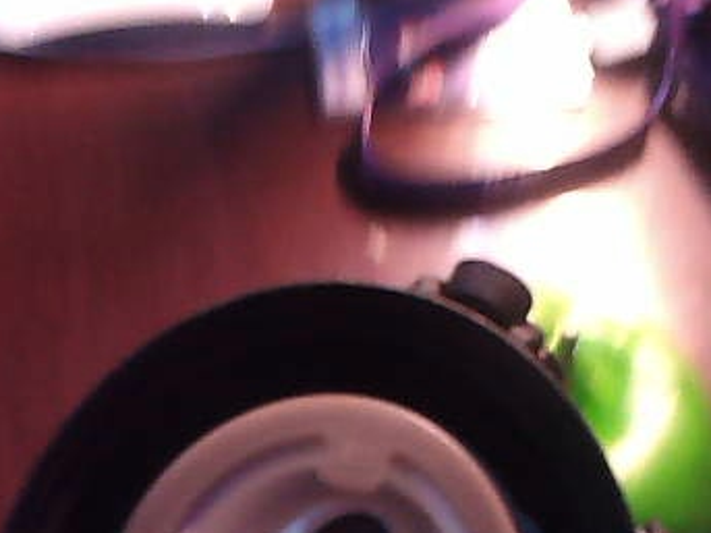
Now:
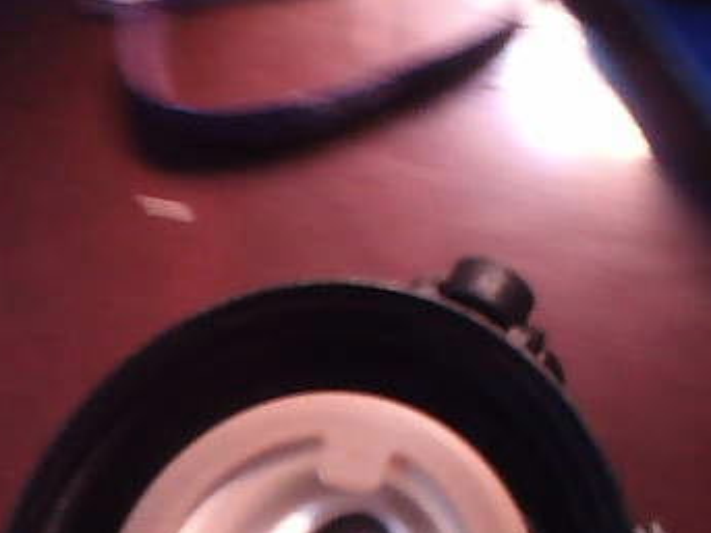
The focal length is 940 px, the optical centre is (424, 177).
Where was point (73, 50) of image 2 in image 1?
[302, 136]
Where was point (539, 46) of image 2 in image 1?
[657, 161]
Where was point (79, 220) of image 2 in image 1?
[311, 250]
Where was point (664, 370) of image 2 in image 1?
out of view
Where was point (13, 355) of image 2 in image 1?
hidden
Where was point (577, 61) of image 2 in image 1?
[687, 173]
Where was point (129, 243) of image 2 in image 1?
[350, 268]
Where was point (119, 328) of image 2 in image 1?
hidden
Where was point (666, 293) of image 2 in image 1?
out of view
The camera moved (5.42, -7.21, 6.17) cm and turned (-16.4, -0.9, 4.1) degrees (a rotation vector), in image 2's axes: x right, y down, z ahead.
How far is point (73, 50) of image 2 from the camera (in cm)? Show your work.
In image 1: (302, 136)
Lens distortion: small
With the camera's turn undone = (302, 136) rotated by (16.4, 0.9, -4.1) degrees = (298, -135)
Parallax in x = 298 - 73 = 225 px
Pixels from centre = 298 - 424 = -126 px
Depth = (focal length * move right - pixels from centre * move ahead) / parallax = (940 * 5.42 - (-126) * 6.17) / 225 = (5094.8 - (-777.42)) / 225 = 5872.22 / 225 = 26.1 cm
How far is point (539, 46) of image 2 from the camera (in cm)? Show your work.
In image 1: (657, 161)
Lens distortion: small
With the camera's turn undone = (657, 161) rotated by (16.4, 0.9, -4.1) degrees = (673, -136)
Parallax in y = -136 - 46 = -182 px
Pixels from centre = -136 - 177 = -313 px
Depth = (focal length * move down - pixels from centre * move ahead) / parallax = (940 * (-7.21) - (-313) * 6.17) / (-182) = (-6777.4 - (-1931.21)) / (-182) = -4846.19 / (-182) = 26.6 cm
